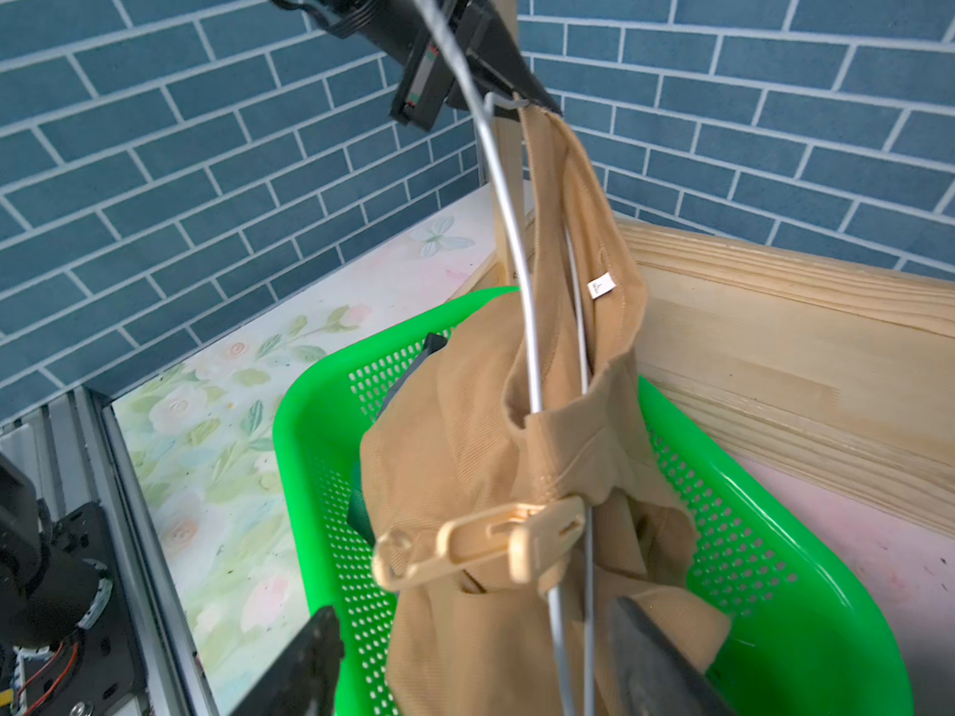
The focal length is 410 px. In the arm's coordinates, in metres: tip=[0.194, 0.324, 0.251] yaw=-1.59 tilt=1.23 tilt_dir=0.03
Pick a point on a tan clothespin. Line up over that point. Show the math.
Tan clothespin: pixel (483, 542)
Going straight down, the gripper lands at: (499, 705)
Gap right in the picture ≈ 0.003 m
Gap up in the picture ≈ 0.024 m
Picture right, in the arm's axes = (cos(yaw), sin(yaw)) = (cos(-1.59), sin(-1.59)) = (-0.019, -1.000)
Picture up, in the arm's axes = (-sin(yaw), cos(yaw)) = (1.000, -0.019)
Move = gap right × picture right + gap up × picture up = 0.003 × (-0.019, -1.000) + 0.024 × (1.000, -0.019) = (0.024, -0.003) m
Goal = tip + move = (0.194, 0.324) + (0.024, -0.003) = (0.218, 0.321) m
Length of the move = √(0.024² + (-0.003)²) = 0.024 m
Lined up to begin with (within 0.02 m)? 0.024 ≥ 0.02, so no
